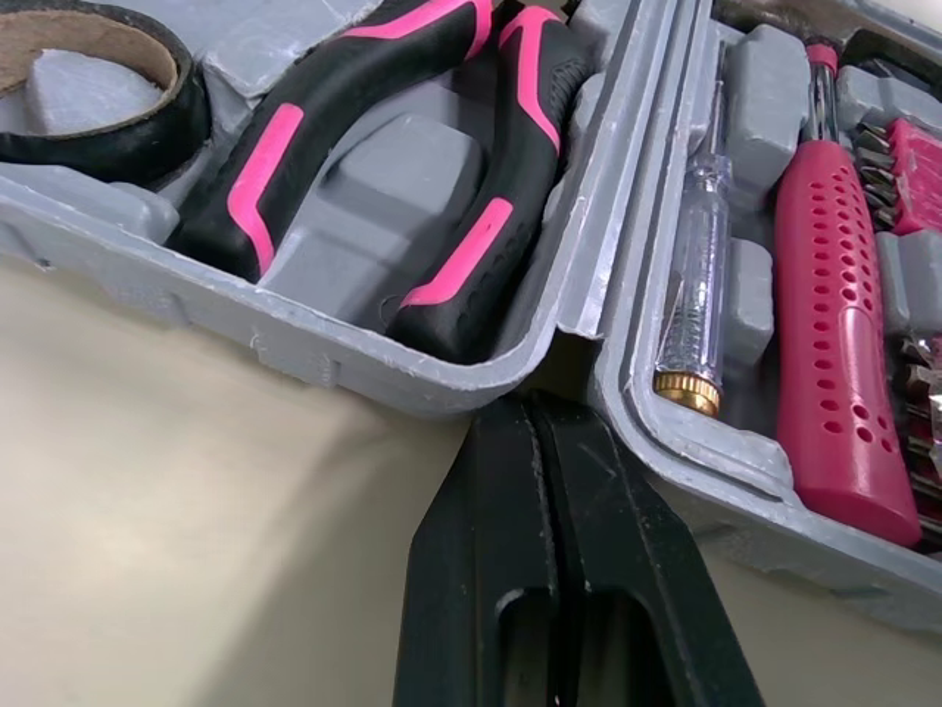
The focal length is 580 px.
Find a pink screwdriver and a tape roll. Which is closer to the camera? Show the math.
Pink screwdriver: pixel (838, 308), depth ≈ 10.7 cm
Tape roll: pixel (103, 146), depth ≈ 8.6 cm
Depths: 8.6 < 10.7
Answer: tape roll
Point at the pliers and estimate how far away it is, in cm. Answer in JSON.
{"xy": [339, 103], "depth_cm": 10.3}
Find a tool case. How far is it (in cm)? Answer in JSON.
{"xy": [317, 355], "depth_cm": 8.0}
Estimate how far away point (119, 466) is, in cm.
8.0
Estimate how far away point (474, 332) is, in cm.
8.7
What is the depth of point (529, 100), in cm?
11.4
